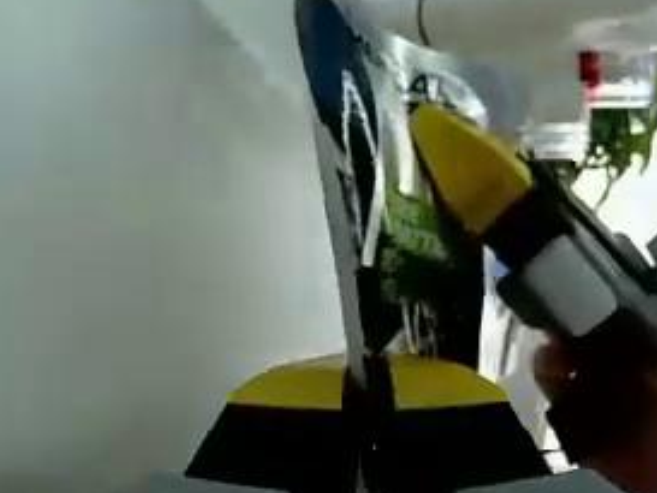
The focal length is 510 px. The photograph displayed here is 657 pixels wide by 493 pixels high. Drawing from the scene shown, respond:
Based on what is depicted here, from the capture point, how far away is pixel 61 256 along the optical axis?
0.364 feet

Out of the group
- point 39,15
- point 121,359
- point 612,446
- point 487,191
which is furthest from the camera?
point 612,446

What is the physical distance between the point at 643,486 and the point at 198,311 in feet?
0.62

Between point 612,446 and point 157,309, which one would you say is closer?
point 157,309

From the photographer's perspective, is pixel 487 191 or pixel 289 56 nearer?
pixel 487 191

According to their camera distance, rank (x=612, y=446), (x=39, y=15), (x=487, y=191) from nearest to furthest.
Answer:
(x=39, y=15) < (x=487, y=191) < (x=612, y=446)

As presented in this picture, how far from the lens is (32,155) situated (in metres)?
0.10

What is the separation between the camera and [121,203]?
127mm

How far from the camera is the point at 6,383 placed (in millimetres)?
97

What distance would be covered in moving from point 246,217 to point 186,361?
56 millimetres

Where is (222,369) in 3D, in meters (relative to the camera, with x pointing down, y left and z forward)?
(0.044, 0.037, 0.175)

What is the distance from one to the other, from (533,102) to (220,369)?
19.3cm

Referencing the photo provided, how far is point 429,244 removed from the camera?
6.31 inches

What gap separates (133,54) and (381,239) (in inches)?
3.28

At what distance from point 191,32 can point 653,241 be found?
21.3cm

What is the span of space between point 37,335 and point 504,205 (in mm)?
139

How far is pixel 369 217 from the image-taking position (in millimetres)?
131

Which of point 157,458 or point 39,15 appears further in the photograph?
point 157,458

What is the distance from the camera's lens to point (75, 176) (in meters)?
0.11

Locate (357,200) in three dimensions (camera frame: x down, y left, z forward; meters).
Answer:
(-0.011, -0.007, 0.127)

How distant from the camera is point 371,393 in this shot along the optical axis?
0.11 m

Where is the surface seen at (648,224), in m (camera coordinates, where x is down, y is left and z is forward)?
(-0.034, -1.469, 2.032)

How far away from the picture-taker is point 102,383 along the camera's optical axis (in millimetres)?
125
